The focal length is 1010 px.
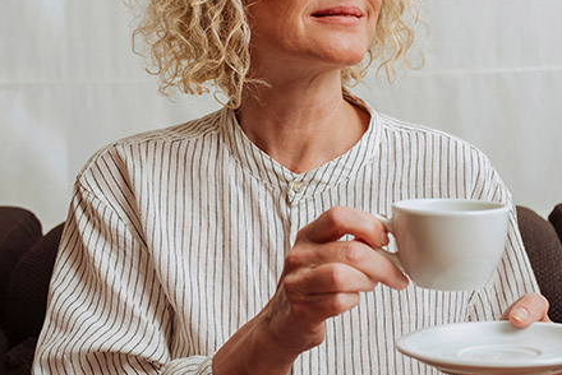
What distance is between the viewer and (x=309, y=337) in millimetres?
1065

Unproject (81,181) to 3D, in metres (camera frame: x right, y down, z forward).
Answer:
(-0.29, -0.01, 1.47)

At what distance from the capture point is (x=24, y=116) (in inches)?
88.3

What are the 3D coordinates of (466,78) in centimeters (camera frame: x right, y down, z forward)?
(40, -24, 219)

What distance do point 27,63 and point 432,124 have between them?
90 centimetres

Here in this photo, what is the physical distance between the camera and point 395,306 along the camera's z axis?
1393 mm

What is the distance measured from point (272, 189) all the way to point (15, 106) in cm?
101

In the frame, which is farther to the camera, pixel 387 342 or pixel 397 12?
pixel 397 12

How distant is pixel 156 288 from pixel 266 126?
283mm

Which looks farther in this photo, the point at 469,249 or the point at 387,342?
the point at 387,342

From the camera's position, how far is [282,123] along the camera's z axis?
4.80 ft

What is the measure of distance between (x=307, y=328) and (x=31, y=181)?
1366 millimetres

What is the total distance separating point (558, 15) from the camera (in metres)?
2.17

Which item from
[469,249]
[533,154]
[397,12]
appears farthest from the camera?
[533,154]

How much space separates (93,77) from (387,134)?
3.08ft

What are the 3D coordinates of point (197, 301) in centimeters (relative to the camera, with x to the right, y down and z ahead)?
(-11, 15, 137)

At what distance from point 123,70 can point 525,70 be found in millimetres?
875

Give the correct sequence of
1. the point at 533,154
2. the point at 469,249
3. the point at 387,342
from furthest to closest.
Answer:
the point at 533,154 → the point at 387,342 → the point at 469,249

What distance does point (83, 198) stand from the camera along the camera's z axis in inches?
57.1

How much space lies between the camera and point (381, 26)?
1672mm

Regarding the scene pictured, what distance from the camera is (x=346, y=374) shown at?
53.4 inches

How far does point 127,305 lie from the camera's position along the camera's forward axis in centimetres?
136
